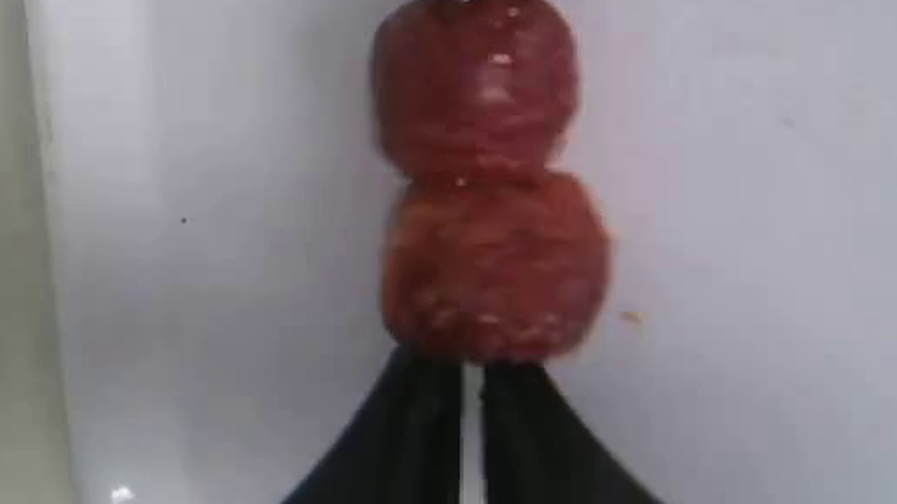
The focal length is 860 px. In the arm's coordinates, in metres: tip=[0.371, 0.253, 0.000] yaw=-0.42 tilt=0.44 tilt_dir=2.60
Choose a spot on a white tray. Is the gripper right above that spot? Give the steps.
White tray: pixel (792, 7)
Going straight down, the gripper lands at: (507, 357)
Offset right in the picture ≈ 0.034 m
Offset up in the picture ≈ 0.056 m
Picture right, in the arm's axes = (cos(yaw), sin(yaw)) = (cos(-0.42), sin(-0.42)) = (0.913, -0.408)
Picture up, in the arm's axes = (-sin(yaw), cos(yaw)) = (0.408, 0.913)
Move = offset right × picture right + offset up × picture up = 0.034 × (0.913, -0.408) + 0.056 × (0.408, 0.913) = (0.054, 0.037) m
Target = tip + move = (0.371, 0.253) + (0.054, 0.037) = (0.425, 0.290) m
Length of the move = √(0.054² + 0.037²) = 0.065 m
Lined up (within 0.02 m)? 0.065 ≥ 0.02, so no
